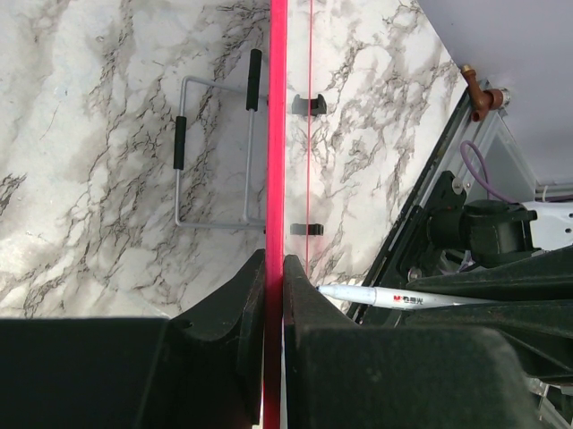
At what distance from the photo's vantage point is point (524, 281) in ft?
0.523

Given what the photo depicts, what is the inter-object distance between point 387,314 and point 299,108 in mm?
317

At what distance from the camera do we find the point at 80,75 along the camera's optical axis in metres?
0.310

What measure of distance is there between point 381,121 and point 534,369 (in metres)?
0.400

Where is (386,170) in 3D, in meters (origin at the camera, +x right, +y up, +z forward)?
(0.142, 0.071, 0.512)

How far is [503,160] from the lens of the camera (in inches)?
26.67

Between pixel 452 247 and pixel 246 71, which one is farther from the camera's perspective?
pixel 452 247

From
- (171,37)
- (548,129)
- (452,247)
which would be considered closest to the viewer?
(171,37)

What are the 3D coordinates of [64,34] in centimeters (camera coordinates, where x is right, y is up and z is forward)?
(-19.7, 16.1, 30.3)

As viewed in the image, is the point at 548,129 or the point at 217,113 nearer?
the point at 217,113

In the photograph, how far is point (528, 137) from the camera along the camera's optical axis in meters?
0.688

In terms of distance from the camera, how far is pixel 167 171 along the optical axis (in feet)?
1.147

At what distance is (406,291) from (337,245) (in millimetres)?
285

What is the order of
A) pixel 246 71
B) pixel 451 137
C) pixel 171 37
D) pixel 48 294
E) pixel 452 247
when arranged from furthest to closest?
pixel 451 137 > pixel 452 247 > pixel 246 71 > pixel 171 37 > pixel 48 294

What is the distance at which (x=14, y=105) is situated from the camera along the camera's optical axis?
0.285 metres

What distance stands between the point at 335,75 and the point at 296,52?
6.3 cm

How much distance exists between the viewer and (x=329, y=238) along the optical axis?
45.7cm

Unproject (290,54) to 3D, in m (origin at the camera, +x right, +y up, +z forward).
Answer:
(0.002, 0.201, 0.426)

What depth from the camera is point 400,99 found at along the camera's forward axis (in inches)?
20.82

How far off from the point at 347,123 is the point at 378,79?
93 millimetres

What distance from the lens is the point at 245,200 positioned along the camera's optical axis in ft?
1.275

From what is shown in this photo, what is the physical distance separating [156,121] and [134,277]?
154 millimetres

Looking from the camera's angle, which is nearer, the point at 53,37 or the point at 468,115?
the point at 53,37
